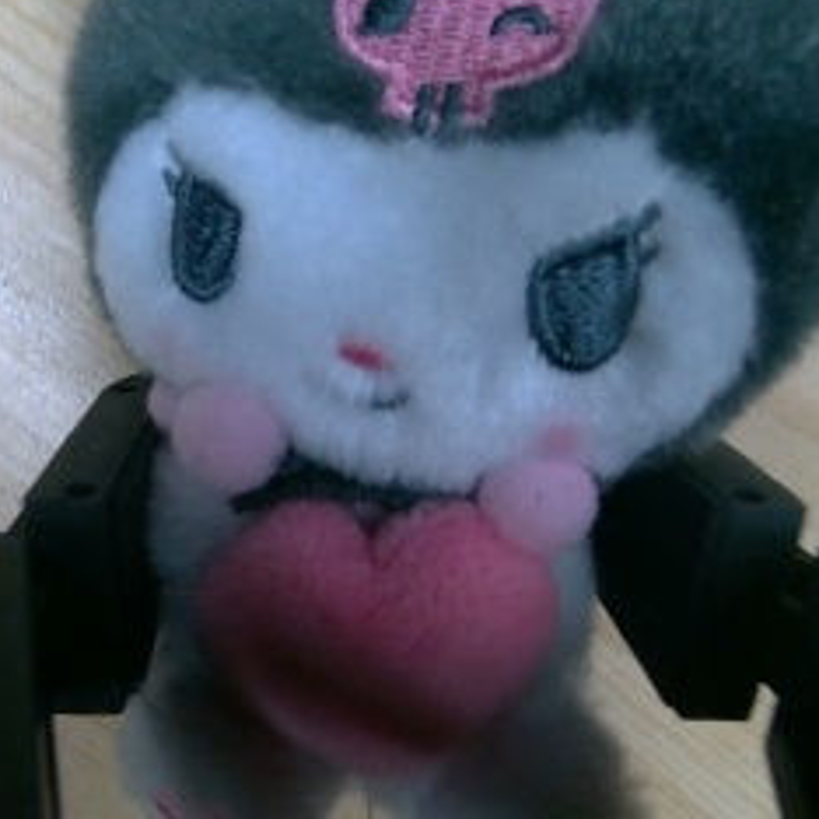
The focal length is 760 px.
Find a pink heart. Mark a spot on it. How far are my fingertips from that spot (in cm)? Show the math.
Where the fingertips would meet: pixel (370, 443), depth ≈ 11.2 cm
Pink heart: pixel (376, 635), depth ≈ 7.0 cm
Forward = object depth - fingertip depth = 7.0 - 11.2 = -4.2 cm
Right of the fingertips ≈ -0.3 cm
Down from the fingertips ≈ 1.5 cm
Total distance = sqrt(forward^2 + right^2 + down^2) = sqrt((-4.2)^2 + (-0.3)^2 + 1.5^2) = 4.5 cm
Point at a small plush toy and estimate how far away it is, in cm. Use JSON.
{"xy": [474, 215], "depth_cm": 6.5}
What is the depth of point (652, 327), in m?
0.067
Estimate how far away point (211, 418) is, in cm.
7.1
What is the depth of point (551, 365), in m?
0.068
